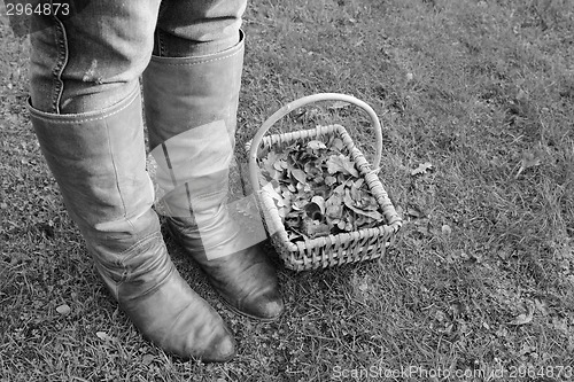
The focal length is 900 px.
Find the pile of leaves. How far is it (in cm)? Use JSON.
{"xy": [318, 189], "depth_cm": 149.9}
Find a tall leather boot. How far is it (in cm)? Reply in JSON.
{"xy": [203, 172], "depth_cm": 132.6}
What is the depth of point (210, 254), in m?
1.41
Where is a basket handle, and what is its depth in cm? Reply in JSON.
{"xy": [300, 104], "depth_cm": 133.7}
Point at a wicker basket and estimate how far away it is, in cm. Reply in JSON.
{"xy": [332, 242], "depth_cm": 136.6}
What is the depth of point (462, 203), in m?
1.61
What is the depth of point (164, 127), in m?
1.29
